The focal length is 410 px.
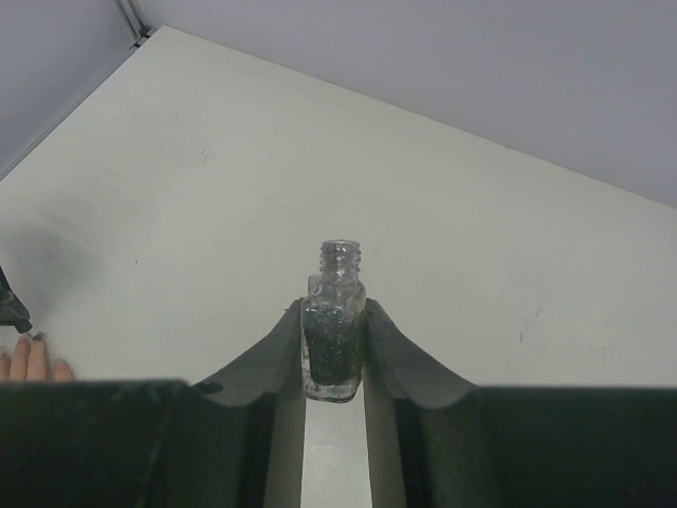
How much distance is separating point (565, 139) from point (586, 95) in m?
0.077

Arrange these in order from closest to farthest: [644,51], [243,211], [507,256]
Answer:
[644,51] → [507,256] → [243,211]

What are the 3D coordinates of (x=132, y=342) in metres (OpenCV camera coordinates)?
(-0.270, 0.108, 0.535)

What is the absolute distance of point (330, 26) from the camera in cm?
62.7

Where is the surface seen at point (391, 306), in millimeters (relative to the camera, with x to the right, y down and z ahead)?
(68, 62, 544)

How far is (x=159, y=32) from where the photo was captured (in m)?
0.801

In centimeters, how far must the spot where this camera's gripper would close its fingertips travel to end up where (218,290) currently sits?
44.5

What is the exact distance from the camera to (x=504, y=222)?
1.960 ft

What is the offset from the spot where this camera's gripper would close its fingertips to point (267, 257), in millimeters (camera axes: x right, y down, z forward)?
(-101, -20, 433)

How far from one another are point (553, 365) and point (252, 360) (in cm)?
51.9

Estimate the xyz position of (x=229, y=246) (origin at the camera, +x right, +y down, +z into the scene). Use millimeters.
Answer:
(-159, -19, 591)

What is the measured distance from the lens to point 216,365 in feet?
1.702

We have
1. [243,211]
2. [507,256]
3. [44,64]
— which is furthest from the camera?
[44,64]

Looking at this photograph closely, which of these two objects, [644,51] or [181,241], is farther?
[181,241]

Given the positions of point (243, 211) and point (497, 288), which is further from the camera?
point (243, 211)

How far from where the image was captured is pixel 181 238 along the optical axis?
0.598 metres

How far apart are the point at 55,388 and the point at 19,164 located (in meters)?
0.823

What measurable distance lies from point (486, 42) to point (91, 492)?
0.622 meters

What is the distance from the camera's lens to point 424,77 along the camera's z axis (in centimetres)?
62.5

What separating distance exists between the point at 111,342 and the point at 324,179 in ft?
1.226

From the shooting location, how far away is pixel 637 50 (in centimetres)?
45.9

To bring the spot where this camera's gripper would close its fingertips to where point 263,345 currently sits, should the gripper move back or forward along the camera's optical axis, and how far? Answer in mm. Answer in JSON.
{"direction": "back", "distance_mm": 50}

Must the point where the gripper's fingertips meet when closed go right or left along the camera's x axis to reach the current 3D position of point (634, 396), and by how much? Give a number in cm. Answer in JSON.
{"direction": "right", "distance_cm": 2.6}

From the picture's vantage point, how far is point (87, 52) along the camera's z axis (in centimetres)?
77.4

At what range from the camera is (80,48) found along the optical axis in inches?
29.82

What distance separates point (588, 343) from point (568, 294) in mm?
67

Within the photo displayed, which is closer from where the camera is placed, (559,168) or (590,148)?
(590,148)
